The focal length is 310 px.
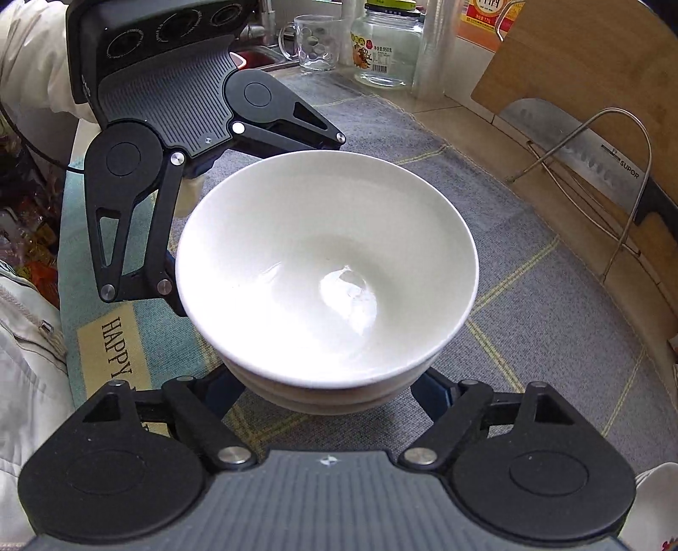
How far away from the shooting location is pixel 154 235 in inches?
4.93

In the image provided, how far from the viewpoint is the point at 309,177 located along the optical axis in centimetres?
13.2

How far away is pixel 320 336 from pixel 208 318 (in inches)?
1.98

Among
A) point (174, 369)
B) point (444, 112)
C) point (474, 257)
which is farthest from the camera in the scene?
point (444, 112)

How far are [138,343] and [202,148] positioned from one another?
0.127m

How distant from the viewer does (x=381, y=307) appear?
0.135 metres

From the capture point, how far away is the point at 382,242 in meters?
0.139

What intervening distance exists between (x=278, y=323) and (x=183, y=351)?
85 mm

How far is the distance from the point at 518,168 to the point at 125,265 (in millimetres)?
410

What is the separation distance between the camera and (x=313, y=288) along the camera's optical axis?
5.50 inches

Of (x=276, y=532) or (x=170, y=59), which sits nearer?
(x=276, y=532)

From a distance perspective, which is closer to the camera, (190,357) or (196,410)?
(196,410)

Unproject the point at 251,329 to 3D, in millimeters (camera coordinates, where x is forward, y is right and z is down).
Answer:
(119, -30, 15)

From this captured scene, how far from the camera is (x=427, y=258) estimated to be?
0.123 metres

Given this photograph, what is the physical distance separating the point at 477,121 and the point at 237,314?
42.6cm

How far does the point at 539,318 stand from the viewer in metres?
0.196

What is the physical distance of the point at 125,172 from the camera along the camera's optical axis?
116 millimetres

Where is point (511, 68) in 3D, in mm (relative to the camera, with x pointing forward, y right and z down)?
(230, 196, -236)

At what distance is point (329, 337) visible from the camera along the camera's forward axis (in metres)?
0.129

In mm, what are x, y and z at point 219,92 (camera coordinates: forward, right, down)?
(139, -58, -107)

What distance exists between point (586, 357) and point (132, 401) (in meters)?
0.277

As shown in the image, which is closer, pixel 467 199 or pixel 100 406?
pixel 100 406

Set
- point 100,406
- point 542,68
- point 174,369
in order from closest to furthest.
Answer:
point 100,406
point 174,369
point 542,68
